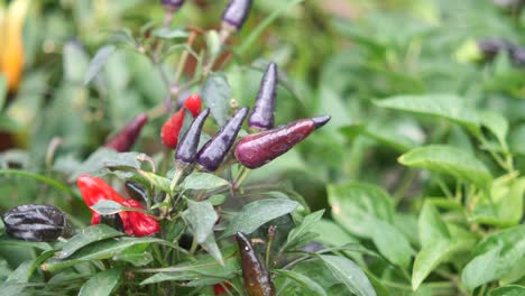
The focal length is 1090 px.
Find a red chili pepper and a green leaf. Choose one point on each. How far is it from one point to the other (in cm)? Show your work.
Red chili pepper: pixel (108, 193), depth ≈ 47.0 cm
Green leaf: pixel (99, 251), depth ≈ 43.3 cm
Offset across the image ≈ 2.2 cm
Depth offset = 47.0 - 43.3 = 3.7 cm
Total distance = sqrt(offset across the image^2 + depth offset^2) = sqrt(2.2^2 + 3.7^2) = 4.3 cm
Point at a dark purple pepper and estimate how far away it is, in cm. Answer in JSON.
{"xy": [275, 141], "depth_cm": 44.4}
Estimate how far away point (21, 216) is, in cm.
45.5
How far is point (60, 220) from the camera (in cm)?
45.8
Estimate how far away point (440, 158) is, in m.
0.541
